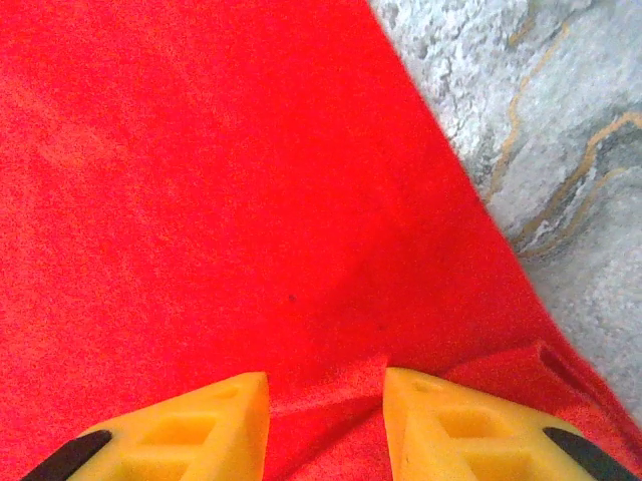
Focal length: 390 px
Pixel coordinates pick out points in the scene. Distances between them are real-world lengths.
Query: how far the spot at column 509, row 150 from the spot at column 173, row 34
Result: Roughly 100 mm.
Query: Along the viewing direction, how far away is the spot at column 415, row 53?
Result: Roughly 89 mm.
Query: I'd like to know which is nearer the camera: the spot at column 75, row 67 or the spot at column 612, row 371.
Result: The spot at column 612, row 371.
Query: Along the viewing direction, how far away is the spot at column 173, row 34?
Result: Roughly 116 mm.
Query: Okay, the spot at column 15, row 198 versus the spot at column 426, row 223: which one's closer to the camera?
Result: The spot at column 426, row 223.
Query: How far do you reckon the spot at column 612, row 371 is from the spot at column 75, row 67?
Result: Roughly 174 mm.
